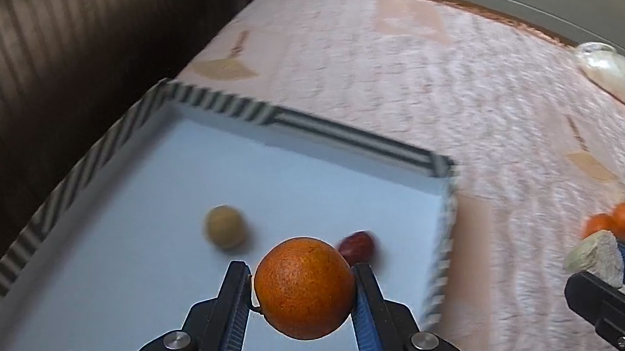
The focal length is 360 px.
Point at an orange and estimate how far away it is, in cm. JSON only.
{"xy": [304, 296], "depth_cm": 9.8}
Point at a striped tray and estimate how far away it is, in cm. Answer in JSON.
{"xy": [28, 240], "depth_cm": 17.1}
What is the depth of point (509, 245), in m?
0.220
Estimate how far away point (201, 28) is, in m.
0.585
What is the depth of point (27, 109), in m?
0.266
